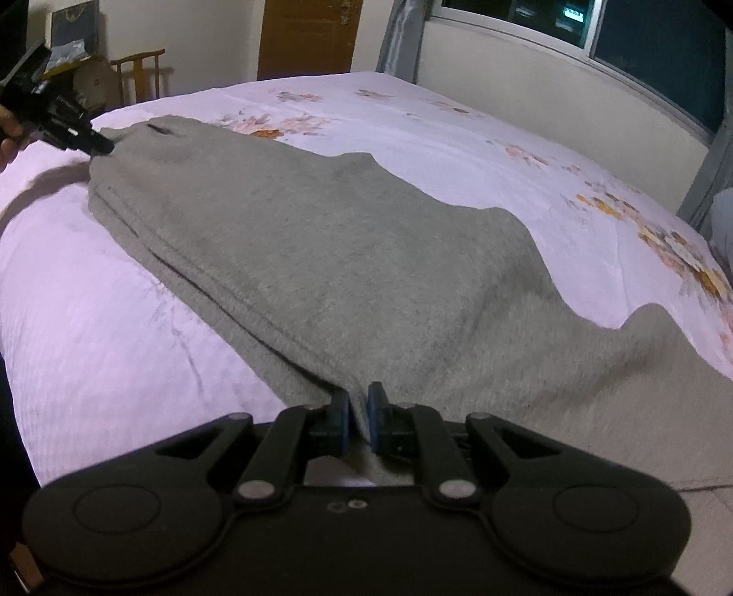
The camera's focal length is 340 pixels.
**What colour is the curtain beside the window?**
The curtain is grey.

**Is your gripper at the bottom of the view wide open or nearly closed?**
It is nearly closed, with its jaws around the edge of the fabric.

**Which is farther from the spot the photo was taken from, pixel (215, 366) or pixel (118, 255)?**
pixel (118, 255)

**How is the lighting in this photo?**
Dim indoor lighting, dark outside

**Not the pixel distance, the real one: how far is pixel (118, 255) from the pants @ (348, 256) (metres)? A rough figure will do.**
0.16

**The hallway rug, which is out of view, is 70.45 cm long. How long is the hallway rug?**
The hallway rug is 70.45 cm long.

